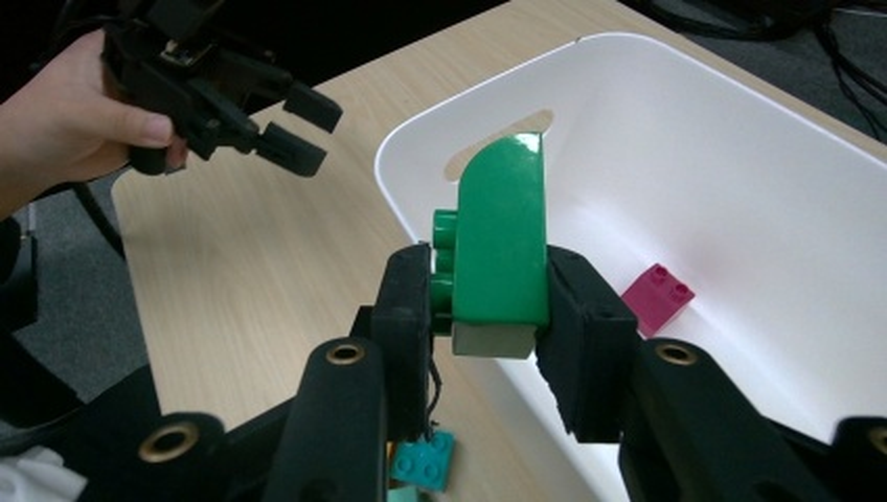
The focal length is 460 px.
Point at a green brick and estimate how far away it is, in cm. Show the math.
Location: (503, 229)
Edge pixels: (434, 248), (547, 245)
Size in the image = √((547 − 434)² + (248 − 245)²) = 113 px
True size ≈ 2.4 cm
Depth = focal length × true size / size in the image = 460 × 2.4 / 113 = 9.8 cm
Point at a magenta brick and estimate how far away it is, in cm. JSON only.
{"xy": [657, 295], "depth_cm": 29.2}
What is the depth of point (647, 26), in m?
0.513
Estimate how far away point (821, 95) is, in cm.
131.5
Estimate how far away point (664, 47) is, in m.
0.248
